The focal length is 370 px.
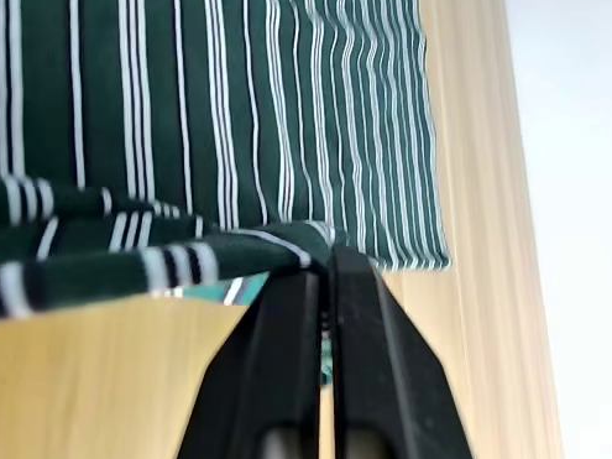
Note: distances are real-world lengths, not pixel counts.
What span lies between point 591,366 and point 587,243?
0.613 ft

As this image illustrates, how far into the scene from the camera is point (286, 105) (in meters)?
0.214

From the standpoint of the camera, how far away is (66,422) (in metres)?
0.114

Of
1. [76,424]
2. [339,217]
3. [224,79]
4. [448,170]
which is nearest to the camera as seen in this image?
[76,424]

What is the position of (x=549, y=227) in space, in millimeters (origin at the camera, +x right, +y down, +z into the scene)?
(400, -4, 635)

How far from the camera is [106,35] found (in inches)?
5.28

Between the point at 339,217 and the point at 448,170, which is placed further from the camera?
the point at 448,170

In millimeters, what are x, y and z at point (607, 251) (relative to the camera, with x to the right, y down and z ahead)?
(460, 34, 590)

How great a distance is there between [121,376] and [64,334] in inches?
0.96

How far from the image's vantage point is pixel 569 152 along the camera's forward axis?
643mm

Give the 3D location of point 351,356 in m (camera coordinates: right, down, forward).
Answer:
(0.007, 0.020, 0.061)

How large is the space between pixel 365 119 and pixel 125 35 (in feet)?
0.617

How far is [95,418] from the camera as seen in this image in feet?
0.394

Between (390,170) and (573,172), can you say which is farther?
(573,172)

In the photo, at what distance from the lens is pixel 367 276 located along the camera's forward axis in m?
0.078

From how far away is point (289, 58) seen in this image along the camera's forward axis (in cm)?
22.3

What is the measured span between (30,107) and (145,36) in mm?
55

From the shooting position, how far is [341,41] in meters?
0.274

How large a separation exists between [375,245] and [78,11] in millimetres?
216

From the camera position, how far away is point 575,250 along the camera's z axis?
615 millimetres

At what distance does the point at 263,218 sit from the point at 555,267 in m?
0.614

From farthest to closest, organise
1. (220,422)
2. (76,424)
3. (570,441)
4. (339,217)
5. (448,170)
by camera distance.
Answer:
(570,441), (448,170), (339,217), (76,424), (220,422)
